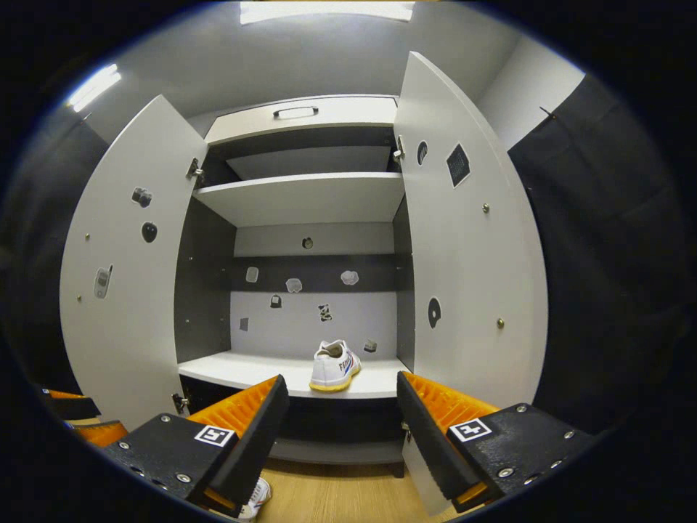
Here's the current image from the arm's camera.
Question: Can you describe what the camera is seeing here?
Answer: A wide fisheye view shows an open cabinet with white doors and dark side panels, decorated with scattered stickers. Footwear can be seen on a shelf and on the floor below. Two gripper fingers with black and orange parts reach in from the bottom of the view.

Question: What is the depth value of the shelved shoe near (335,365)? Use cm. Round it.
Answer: 35 cm

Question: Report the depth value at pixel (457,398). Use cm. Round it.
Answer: 9 cm

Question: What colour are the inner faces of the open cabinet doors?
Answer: The inner faces of the doors are white.

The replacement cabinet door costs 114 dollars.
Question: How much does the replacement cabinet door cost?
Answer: It costs 114 dollars.

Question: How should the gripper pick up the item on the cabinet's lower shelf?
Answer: Grip it gently from both sides and lift it straight up before pulling it clear of the shelf.

